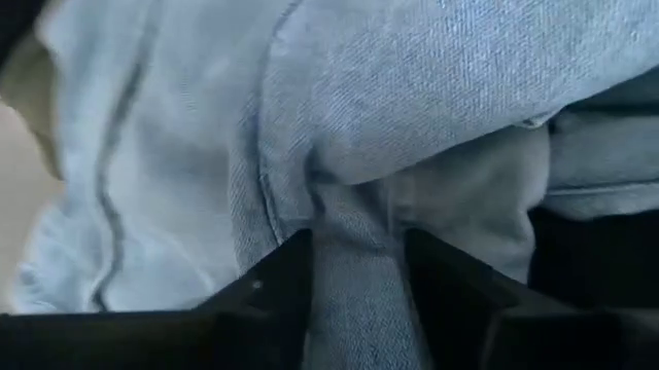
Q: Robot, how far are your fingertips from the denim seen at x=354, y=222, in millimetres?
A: around 10 millimetres
